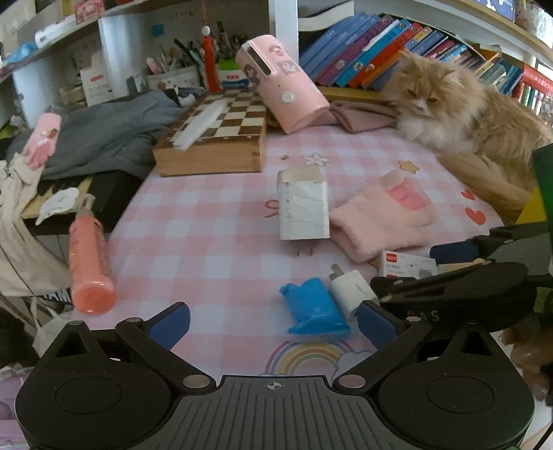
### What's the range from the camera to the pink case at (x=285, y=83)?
In camera coordinates, the pink case at (x=285, y=83) has a depth of 36.0cm.

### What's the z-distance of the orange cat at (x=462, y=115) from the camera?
From the lens, the orange cat at (x=462, y=115) is about 35.0cm away.

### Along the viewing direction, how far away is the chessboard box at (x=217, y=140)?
The chessboard box at (x=217, y=140) sits 31.8cm from the camera.

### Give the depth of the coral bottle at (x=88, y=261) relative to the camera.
Measured from the camera, the coral bottle at (x=88, y=261) is 19.2cm away.

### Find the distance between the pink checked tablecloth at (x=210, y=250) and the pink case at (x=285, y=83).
The distance from the pink checked tablecloth at (x=210, y=250) to the pink case at (x=285, y=83) is 27.2cm.

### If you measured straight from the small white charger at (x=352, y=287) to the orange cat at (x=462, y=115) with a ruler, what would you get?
The estimated distance from the orange cat at (x=462, y=115) to the small white charger at (x=352, y=287) is 39.5cm.

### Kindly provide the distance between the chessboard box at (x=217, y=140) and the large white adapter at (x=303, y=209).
Going straight from the chessboard box at (x=217, y=140) to the large white adapter at (x=303, y=209) covers 16.2cm.

